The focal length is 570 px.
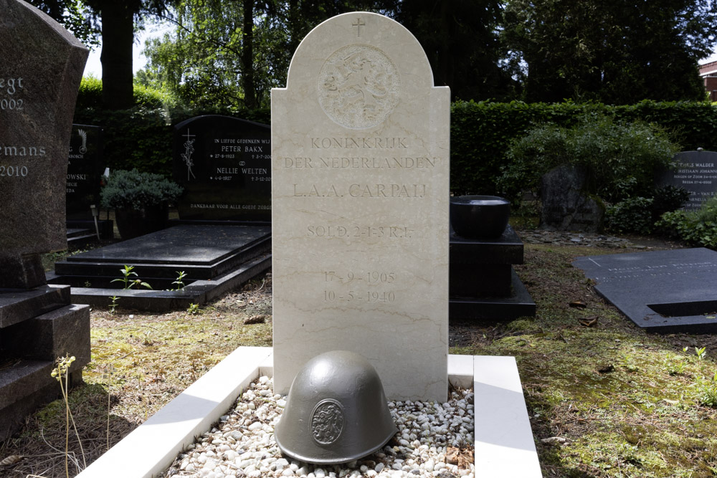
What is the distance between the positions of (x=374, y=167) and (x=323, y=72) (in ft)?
2.08

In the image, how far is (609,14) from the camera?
20453 millimetres

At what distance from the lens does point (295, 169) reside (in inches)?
136

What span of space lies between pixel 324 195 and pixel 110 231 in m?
8.13

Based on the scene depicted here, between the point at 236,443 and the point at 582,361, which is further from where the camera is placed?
the point at 582,361

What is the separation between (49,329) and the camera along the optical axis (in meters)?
3.57

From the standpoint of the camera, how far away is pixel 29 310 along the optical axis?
3.52 metres

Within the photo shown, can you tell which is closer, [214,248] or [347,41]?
[347,41]

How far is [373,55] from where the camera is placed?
132 inches

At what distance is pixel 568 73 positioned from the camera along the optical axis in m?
21.0

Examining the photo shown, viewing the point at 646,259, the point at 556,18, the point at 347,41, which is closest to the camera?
the point at 347,41

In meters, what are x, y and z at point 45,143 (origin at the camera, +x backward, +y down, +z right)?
(-3.67, -0.61, -2.00)

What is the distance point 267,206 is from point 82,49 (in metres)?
6.14

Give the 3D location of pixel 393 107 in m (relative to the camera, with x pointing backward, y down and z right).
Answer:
(-3.36, -0.77, 0.21)

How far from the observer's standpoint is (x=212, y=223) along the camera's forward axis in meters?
9.80

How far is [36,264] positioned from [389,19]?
2.71 m

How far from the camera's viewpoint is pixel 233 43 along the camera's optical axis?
21.7 m

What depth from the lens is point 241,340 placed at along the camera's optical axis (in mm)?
4977

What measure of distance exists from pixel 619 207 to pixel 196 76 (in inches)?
680

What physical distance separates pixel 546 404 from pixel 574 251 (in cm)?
616

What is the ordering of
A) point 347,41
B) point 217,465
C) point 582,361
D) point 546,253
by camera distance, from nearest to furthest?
1. point 217,465
2. point 347,41
3. point 582,361
4. point 546,253

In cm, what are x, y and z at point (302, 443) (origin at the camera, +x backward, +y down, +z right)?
(-270, 96, -26)
